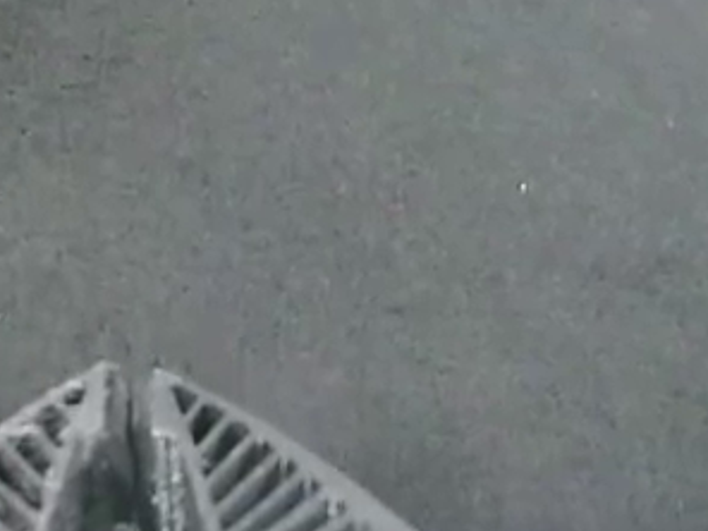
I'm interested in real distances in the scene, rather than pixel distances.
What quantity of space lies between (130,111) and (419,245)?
0.212 feet

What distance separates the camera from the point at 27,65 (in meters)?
0.219

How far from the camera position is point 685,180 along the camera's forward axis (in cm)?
23.9

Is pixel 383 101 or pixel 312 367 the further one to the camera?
pixel 383 101

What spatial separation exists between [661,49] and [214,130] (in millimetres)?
106

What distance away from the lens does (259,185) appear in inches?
8.50

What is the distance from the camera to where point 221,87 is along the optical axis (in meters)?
0.226

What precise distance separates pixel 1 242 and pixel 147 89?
47mm

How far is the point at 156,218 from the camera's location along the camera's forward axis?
20.6cm

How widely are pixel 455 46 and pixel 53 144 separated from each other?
9.2 centimetres

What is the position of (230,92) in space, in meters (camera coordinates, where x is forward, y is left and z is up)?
(0.226, 0.026, 0.036)

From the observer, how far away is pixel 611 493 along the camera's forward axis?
0.653 feet

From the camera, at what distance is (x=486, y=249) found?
0.219 metres

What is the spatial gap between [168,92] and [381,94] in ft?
0.150

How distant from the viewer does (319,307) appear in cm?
20.5

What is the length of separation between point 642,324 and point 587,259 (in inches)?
0.64

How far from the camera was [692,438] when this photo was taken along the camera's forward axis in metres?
0.208

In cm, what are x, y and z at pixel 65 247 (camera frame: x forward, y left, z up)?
(19.9, 5.4, 0.3)

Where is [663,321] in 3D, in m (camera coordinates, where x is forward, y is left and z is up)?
(0.219, -0.059, -0.011)
